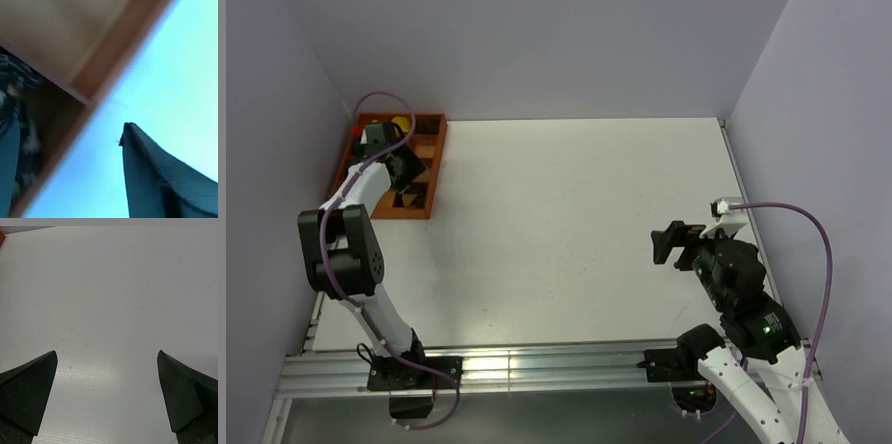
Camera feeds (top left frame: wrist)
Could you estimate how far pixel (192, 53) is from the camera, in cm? About 27.0 cm.
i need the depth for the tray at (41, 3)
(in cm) About 21.4 cm.
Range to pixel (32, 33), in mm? About 216 mm.
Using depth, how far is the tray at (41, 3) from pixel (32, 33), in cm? About 1.9 cm.
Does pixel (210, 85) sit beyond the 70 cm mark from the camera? No.
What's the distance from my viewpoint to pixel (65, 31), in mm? About 224 mm.
